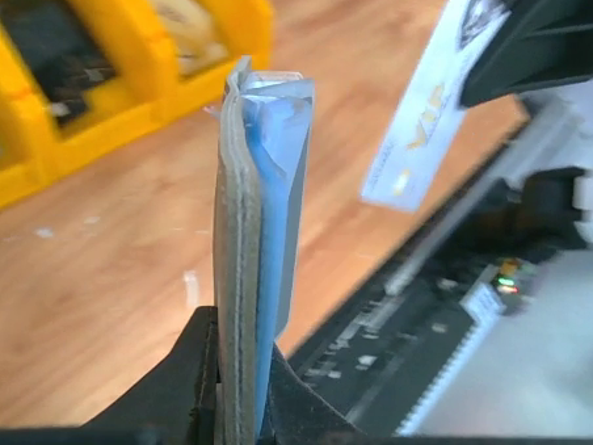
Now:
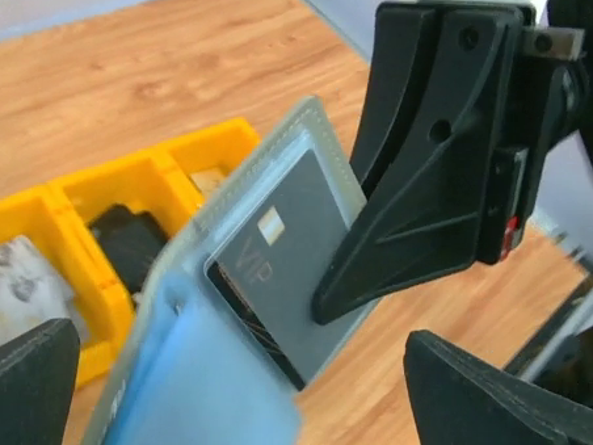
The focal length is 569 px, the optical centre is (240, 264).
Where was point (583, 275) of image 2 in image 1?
[521, 115]
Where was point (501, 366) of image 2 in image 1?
[433, 206]
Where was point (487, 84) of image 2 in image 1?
out of view
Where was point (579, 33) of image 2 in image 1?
moved
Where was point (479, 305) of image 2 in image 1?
hidden
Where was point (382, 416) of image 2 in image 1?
[316, 252]
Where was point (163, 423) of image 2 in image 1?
hidden
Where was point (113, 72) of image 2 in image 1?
out of view
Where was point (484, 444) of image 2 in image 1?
on the gripper
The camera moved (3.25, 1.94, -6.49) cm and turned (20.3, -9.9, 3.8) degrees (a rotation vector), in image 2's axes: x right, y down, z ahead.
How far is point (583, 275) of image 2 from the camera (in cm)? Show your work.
Same point in image 1: (521, 115)
Lens distortion: small
Corrected for the turn = (521, 115) rotated by (-20.3, 9.9, -3.8) degrees = (638, 293)
Disparity in x = 638 − 583 = 55 px
Pixels from centre = 638 − 240 = 398 px
Depth = (focal length × move right − pixels from centre × move ahead) / disparity = (569 × 3.25 − 398 × (-6.49)) / 55 = (1849.25 − (-2583.02)) / 55 = 4432.27 / 55 = 80.6 cm
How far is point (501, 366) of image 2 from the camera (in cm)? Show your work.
Same point in image 1: (433, 206)
Lens distortion: small
Corrected for the turn = (433, 206) rotated by (-20.3, 9.9, -3.8) degrees = (560, 397)
Disparity in x = 560 − 501 = 59 px
Pixels from centre = 560 − 240 = 320 px
Depth = (focal length × move right − pixels from centre × move ahead) / disparity = (569 × 3.25 − 320 × (-6.49)) / 59 = (1849.25 − (-2076.8)) / 59 = 3926.05 / 59 = 66.5 cm
